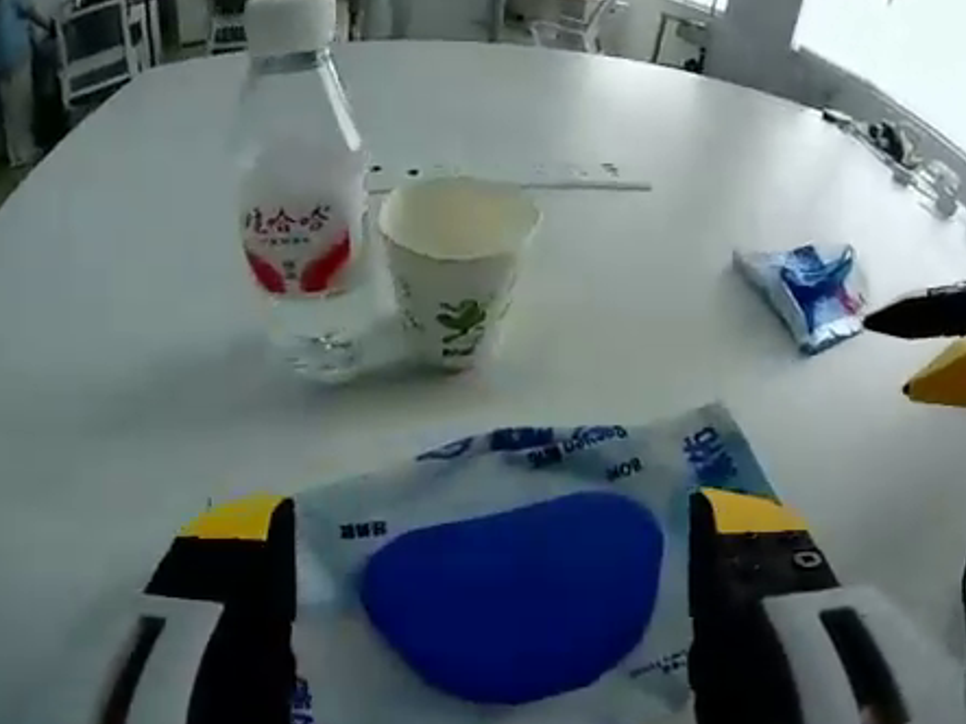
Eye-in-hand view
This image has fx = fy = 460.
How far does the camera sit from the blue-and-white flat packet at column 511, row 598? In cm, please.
13.4 centimeters, roughly.

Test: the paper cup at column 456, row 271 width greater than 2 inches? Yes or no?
yes

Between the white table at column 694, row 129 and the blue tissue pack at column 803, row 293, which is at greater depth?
The white table is further.

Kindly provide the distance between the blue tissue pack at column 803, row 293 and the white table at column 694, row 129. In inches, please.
Close to 15.6 inches.

